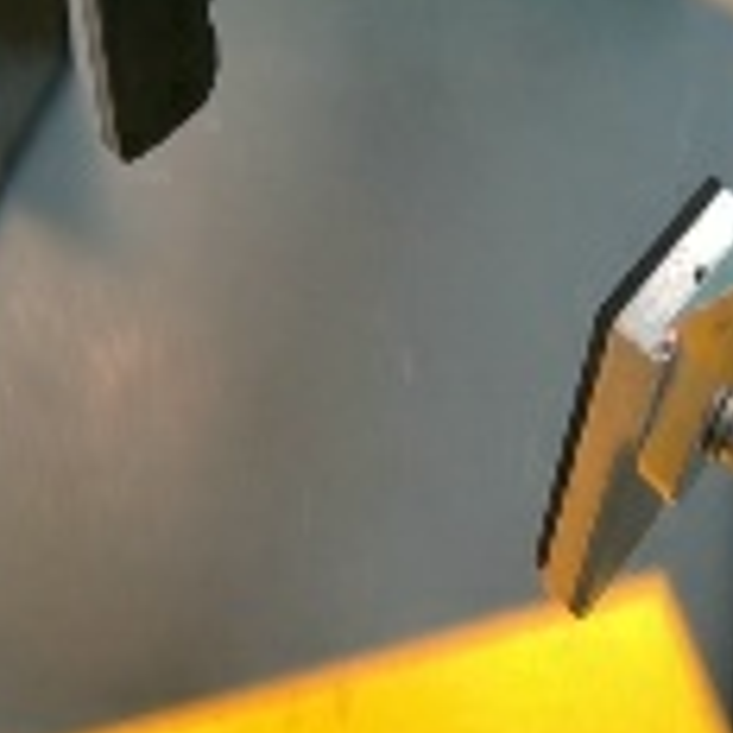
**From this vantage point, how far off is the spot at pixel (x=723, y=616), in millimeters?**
229

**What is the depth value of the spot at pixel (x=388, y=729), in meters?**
0.173

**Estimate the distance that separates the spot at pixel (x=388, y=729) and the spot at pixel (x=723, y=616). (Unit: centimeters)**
9.7

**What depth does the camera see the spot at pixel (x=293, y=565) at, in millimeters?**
223

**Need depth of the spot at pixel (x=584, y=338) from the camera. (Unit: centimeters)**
26.7

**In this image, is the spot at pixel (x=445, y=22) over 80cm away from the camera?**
No

